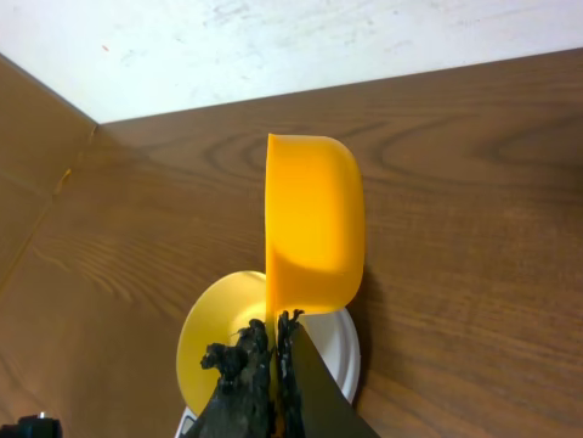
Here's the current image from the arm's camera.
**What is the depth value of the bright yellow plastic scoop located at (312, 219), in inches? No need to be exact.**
4 inches from the camera.

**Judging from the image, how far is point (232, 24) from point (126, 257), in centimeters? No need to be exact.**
That's roughly 38 centimeters.

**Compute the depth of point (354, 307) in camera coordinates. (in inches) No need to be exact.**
14 inches.

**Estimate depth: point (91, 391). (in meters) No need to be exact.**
Roughly 0.50 meters from the viewpoint.

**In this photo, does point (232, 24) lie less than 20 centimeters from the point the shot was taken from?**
no

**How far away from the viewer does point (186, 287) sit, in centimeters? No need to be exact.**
Depth: 49 centimeters.

